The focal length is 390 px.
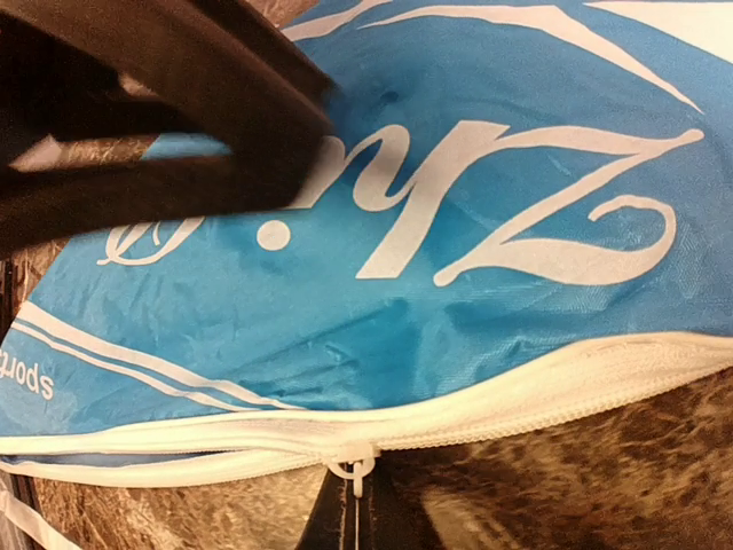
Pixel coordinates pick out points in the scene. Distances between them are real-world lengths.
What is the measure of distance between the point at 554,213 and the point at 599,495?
68mm

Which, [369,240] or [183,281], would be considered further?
[183,281]

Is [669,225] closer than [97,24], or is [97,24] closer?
[97,24]

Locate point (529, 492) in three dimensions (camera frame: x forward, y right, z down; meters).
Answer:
(0.078, 0.042, 0.052)

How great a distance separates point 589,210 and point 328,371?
75 millimetres

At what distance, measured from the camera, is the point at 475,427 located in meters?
0.079

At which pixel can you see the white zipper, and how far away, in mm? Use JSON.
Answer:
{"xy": [515, 391], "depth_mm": 76}

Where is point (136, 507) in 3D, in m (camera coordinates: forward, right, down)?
(0.134, -0.097, 0.102)

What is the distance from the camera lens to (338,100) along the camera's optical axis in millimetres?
122

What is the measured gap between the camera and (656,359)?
68 millimetres

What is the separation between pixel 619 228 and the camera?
3.01 inches

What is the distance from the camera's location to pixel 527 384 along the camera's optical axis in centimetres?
7.5

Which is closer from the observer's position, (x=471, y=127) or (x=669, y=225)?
(x=669, y=225)

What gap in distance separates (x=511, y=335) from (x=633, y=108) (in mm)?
74

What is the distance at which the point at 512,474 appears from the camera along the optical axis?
8.2 cm

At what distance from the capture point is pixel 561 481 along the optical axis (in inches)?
2.97

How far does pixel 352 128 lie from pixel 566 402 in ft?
0.316

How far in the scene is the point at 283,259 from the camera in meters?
0.114
